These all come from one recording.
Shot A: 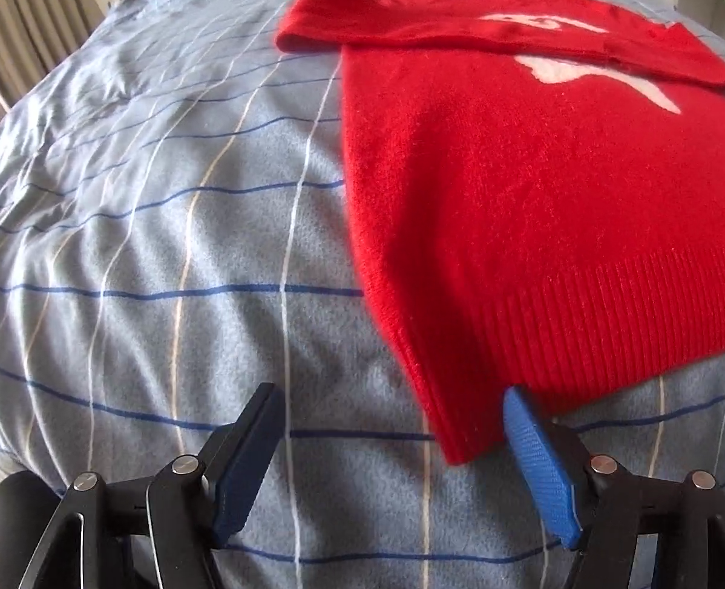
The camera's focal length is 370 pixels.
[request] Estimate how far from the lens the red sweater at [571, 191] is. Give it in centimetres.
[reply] 12.7
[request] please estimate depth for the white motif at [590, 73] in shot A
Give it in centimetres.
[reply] 17.9
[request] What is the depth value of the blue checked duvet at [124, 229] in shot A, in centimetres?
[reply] 16.1
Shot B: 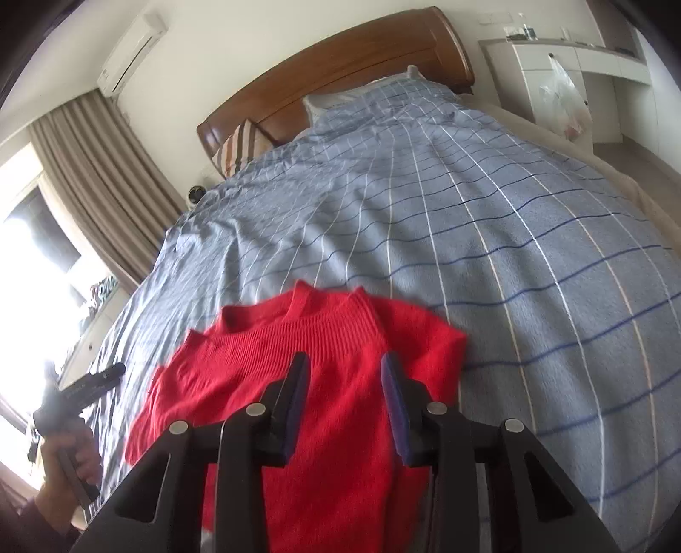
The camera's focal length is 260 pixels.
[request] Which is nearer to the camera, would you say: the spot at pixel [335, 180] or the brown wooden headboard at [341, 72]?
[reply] spot at pixel [335, 180]
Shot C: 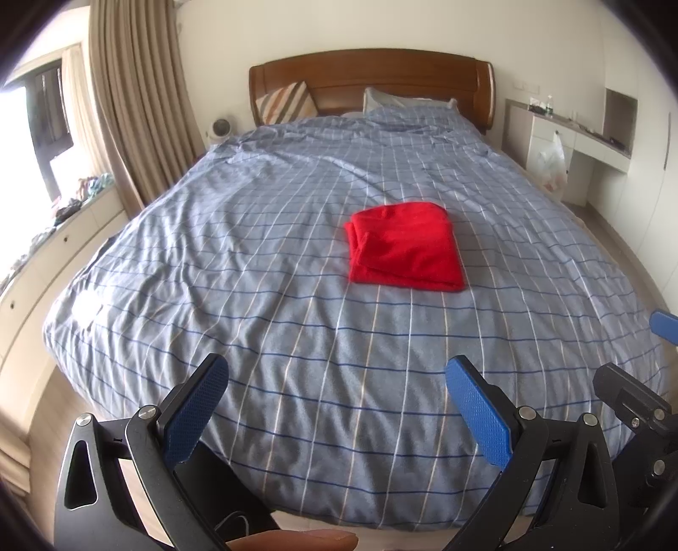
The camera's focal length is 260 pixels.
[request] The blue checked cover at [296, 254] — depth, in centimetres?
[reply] 47.2
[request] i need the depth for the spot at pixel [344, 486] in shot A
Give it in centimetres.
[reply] 11.6
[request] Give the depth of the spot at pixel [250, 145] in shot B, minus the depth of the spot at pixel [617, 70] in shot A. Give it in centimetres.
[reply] 119.2
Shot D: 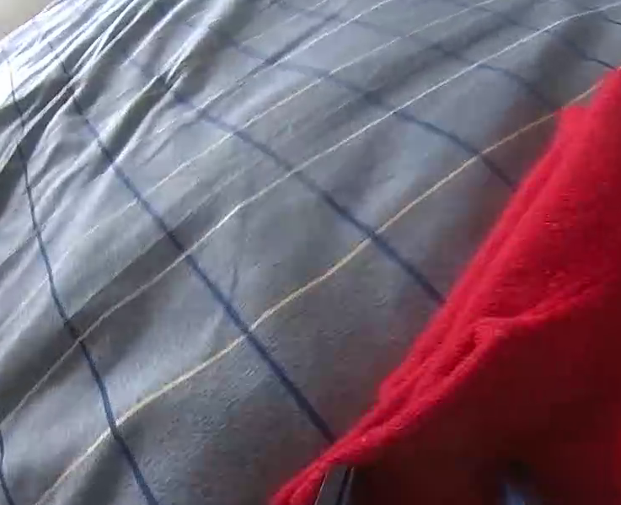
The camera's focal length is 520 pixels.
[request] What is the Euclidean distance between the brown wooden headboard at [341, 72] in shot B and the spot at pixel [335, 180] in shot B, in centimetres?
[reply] 106.8
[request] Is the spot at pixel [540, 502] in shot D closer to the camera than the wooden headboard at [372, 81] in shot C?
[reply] yes
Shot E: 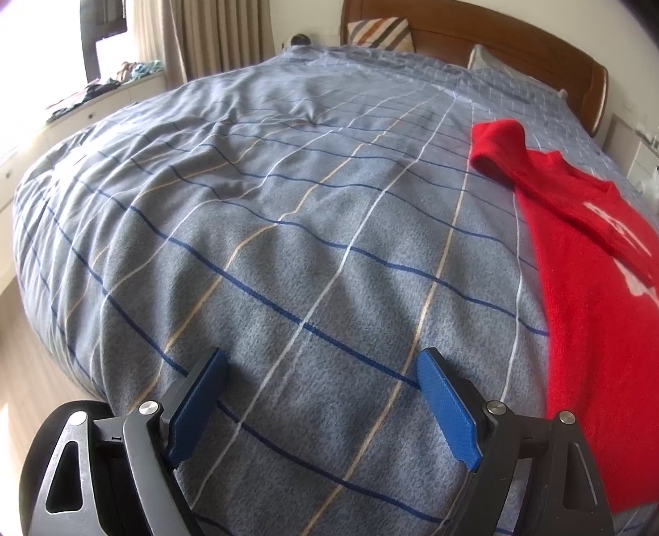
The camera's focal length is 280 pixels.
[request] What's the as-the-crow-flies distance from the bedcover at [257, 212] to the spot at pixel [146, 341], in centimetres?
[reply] 9.8
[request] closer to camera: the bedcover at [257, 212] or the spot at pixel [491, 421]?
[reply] spot at pixel [491, 421]
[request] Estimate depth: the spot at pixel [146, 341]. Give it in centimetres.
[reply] 10.0
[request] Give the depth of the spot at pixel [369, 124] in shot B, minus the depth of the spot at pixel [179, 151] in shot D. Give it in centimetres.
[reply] 59.2
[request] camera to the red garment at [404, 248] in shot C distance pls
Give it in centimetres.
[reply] 39.6
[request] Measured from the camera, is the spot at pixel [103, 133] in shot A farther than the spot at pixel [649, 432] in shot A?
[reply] yes
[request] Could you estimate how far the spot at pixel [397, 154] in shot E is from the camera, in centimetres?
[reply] 23.1
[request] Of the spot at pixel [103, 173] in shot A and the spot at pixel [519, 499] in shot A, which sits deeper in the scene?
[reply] spot at pixel [103, 173] in shot A
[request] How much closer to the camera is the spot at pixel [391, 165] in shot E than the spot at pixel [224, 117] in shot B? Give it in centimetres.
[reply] 112.6
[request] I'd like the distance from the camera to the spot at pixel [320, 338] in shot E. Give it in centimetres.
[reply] 11.0
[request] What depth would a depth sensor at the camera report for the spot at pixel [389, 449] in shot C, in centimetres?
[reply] 23.8
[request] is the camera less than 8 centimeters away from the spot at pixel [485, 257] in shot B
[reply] no
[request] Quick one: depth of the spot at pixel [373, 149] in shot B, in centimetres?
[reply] 61.6
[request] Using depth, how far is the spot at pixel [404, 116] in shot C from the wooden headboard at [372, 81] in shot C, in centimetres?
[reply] 44.5
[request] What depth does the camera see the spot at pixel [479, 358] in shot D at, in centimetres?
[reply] 10.0
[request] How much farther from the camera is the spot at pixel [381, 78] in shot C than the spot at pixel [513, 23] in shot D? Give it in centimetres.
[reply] 111.2
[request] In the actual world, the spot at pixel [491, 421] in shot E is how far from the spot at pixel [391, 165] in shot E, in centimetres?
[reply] 19.6
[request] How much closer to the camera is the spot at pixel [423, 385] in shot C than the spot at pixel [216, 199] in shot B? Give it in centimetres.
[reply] 80.6
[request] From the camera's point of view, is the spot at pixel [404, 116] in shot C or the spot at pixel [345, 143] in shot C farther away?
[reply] spot at pixel [404, 116] in shot C
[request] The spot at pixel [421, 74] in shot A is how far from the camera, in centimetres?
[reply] 18.3
